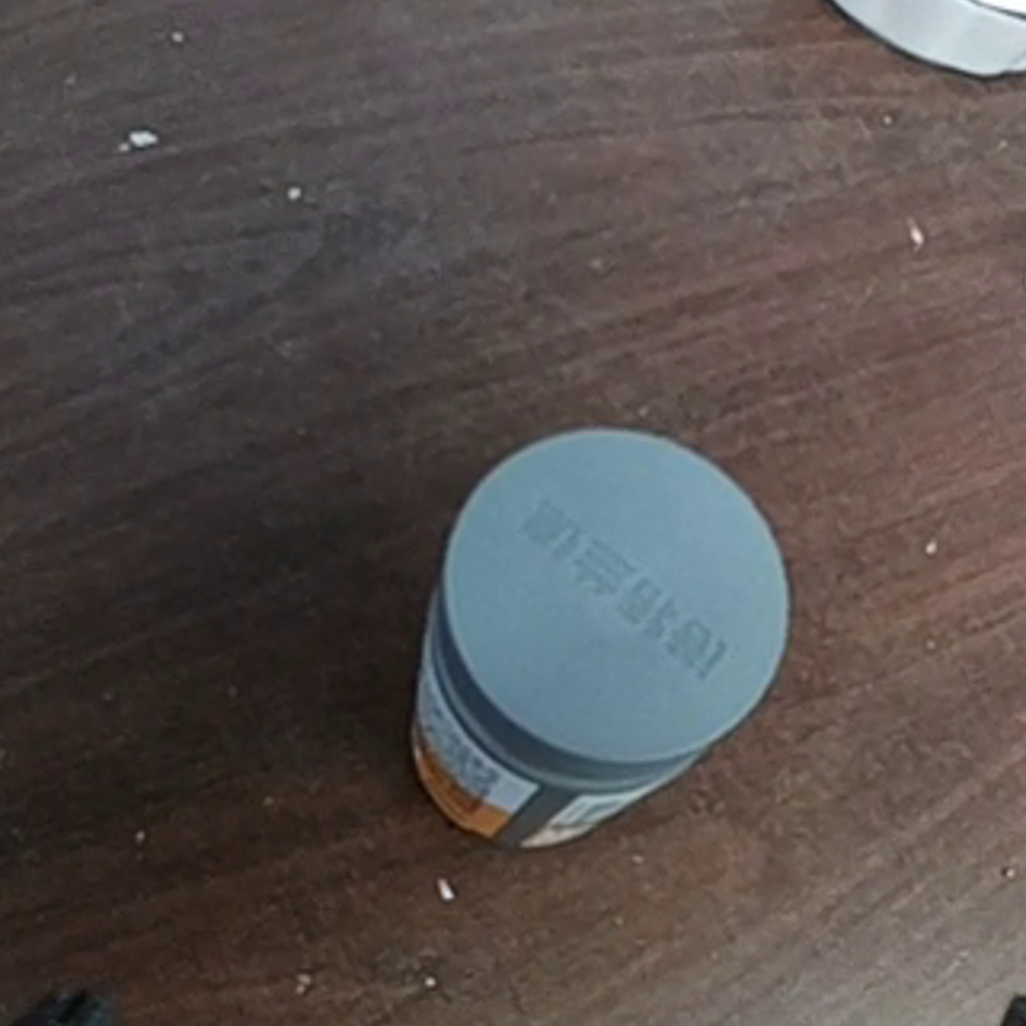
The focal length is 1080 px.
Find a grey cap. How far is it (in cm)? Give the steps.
Position in the image: (618, 599)
Opposite edges: (442, 599), (787, 599)
Span in the image = 787 − 442 = 345 px
Actual span ≈ 5.1 cm
Distance from the camera = focal length × actual span ÷ span in the image = 1080 × 5.1 ÷ 345 = 16.0 cm
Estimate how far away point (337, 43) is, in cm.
33.3
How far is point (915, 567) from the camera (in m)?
0.286
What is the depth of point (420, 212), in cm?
30.8
